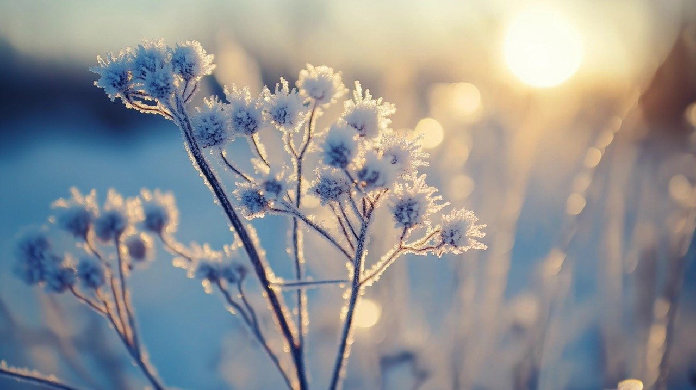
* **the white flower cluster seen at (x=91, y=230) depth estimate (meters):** 0.121
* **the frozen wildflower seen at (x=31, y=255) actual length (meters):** 0.013
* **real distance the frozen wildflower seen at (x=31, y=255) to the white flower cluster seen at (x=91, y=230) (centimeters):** 1.5
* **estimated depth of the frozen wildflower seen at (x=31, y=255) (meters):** 0.121
